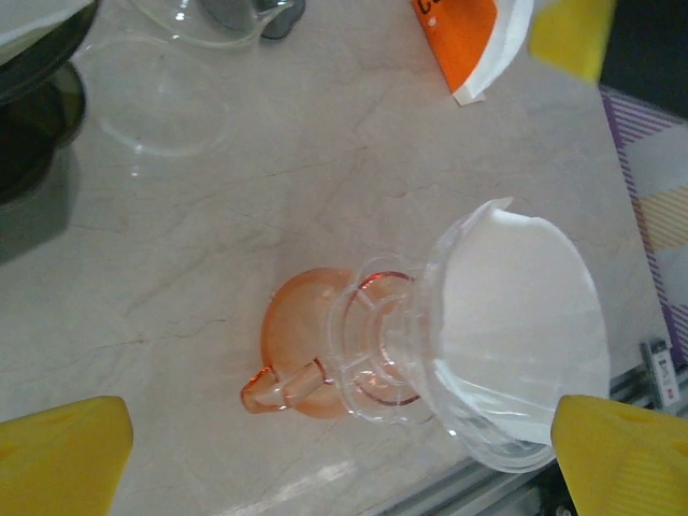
A speaker who always confuses left and right asks for 'the right one' of the filter at x=516, y=313 and the dripper at x=376, y=349 in this picture. Which do they actually want, the dripper at x=376, y=349 or the filter at x=516, y=313?
A: the filter
B: the dripper
=> B
Which side of the filter at x=516, y=313, right or left in the image, would need padding to protect it from a sideways knock against the dripper at x=376, y=349?
A: right
B: left
=> B
